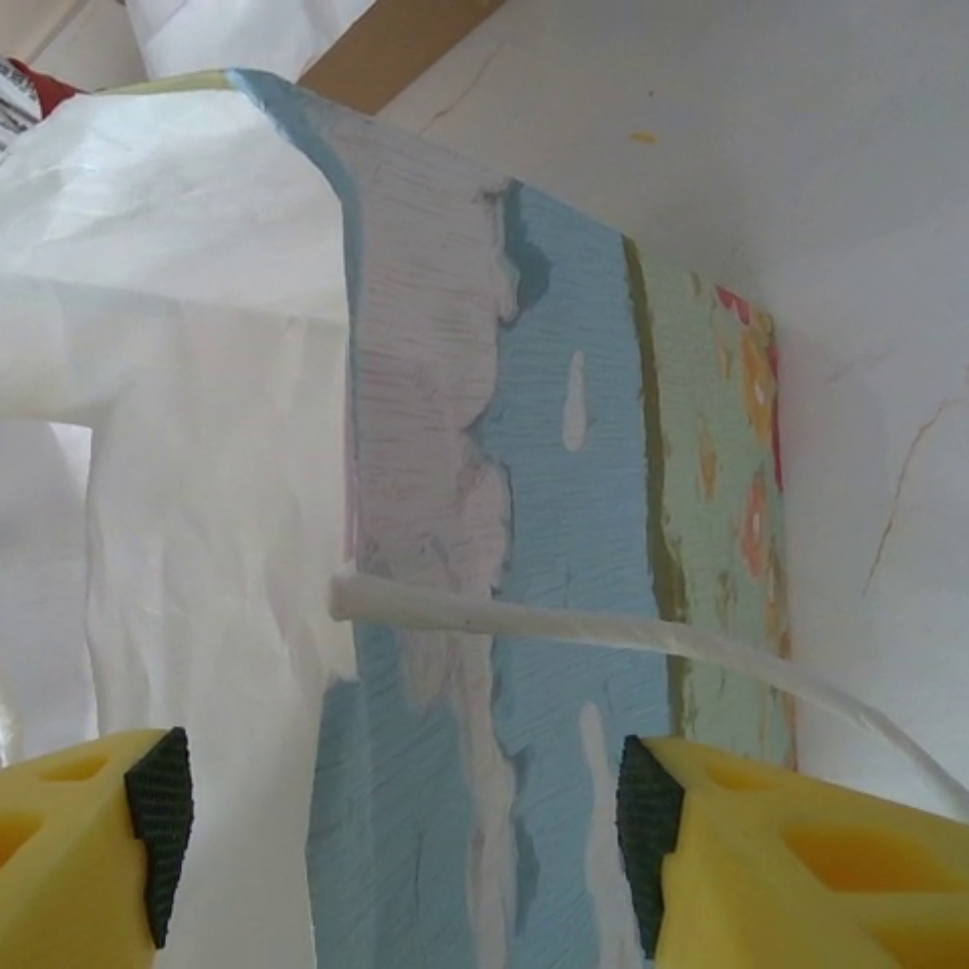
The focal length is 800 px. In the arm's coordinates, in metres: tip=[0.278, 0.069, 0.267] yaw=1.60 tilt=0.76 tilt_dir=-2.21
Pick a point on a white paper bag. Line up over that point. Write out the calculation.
White paper bag: at (112, 394)
Going straight down, the gripper lands at: (807, 559)
Error right in the picture ≈ -0.137 m
Error up in the picture ≈ 0.055 m
Picture right, in the arm's axes = (cos(yaw), sin(yaw)) = (cos(1.60), sin(1.60)) = (-0.029, 1.000)
Picture up, in the arm's axes = (-sin(yaw), cos(yaw)) = (-1.000, -0.029)
Move = error right * picture right + error up * picture up = -0.137 * (-0.029, 1.000) + 0.055 * (-1.000, -0.029) = (-0.051, -0.139) m
Goal = tip + move = (0.278, 0.069) + (-0.051, -0.139) = (0.227, -0.070) m
Length of the move = sqrt((-0.051)^2 + (-0.139)^2) = 0.148 m
Lined up already (within 0.02 m)? 0.148 >= 0.02, so no
